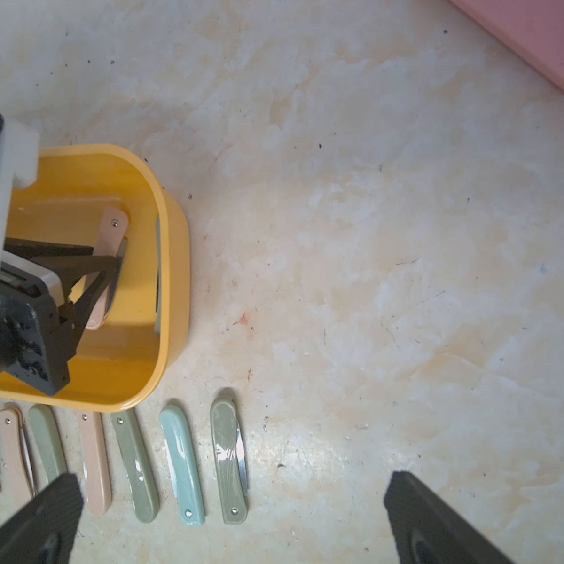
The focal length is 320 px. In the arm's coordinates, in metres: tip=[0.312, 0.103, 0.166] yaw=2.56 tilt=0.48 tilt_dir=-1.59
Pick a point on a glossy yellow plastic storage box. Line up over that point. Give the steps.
Glossy yellow plastic storage box: at (90, 177)
Where the gripper would land: (292, 351)
Offset right in the image: about -0.150 m
Offset up in the image: about 0.123 m
Image right, in the arm's axes = (cos(yaw), sin(yaw)) = (cos(2.56), sin(2.56)) = (-0.836, 0.549)
Image up, in the arm's axes = (-sin(yaw), cos(yaw)) = (-0.549, -0.836)
Move = offset right * image right + offset up * image up = -0.150 * (-0.836, 0.549) + 0.123 * (-0.549, -0.836) = (0.058, -0.185) m
New position = tip + move = (0.312, 0.103) + (0.058, -0.185) = (0.370, -0.082) m
Distance to move = sqrt(0.058^2 + (-0.185)^2) = 0.194 m
Lined up before the move (within 0.02 m)? 0.194 >= 0.02, so no
